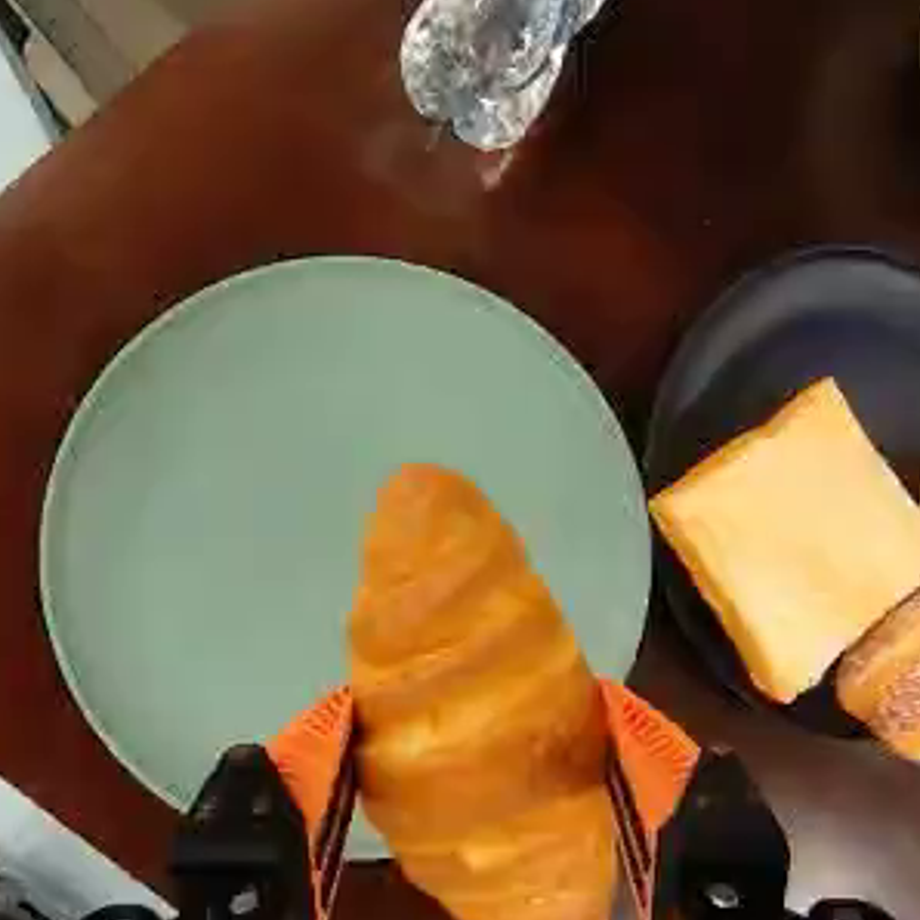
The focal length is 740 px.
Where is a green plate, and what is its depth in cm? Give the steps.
Position in the image: (226, 452)
Edges: (40, 592), (614, 419)
Size in pixels = sqrt((614 - 40)**2 + (592 - 419)**2) = 600 px
True size ~ 24.9 cm
Depth = focal length * true size / size in pixels = 740 * 24.9 / 600 = 30.7 cm
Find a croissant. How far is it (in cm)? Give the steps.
Position in the image: (483, 751)
Edges: (360, 729), (600, 710)
Size in pixels = sqrt((600 - 360)**2 + (729 - 710)**2) = 241 px
True size ~ 5.6 cm
Depth = focal length * true size / size in pixels = 740 * 5.6 / 241 = 17.2 cm
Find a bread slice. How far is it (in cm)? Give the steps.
Position in the image: (798, 535)
Edges: (732, 443), (862, 631)
Size in pixels = sqrt((862 - 732)**2 + (631 - 443)**2) = 229 px
True size ~ 10.8 cm
Depth = focal length * true size / size in pixels = 740 * 10.8 / 229 = 34.9 cm
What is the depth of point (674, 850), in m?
0.131
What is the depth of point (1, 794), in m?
0.895
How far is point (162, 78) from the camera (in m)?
0.312
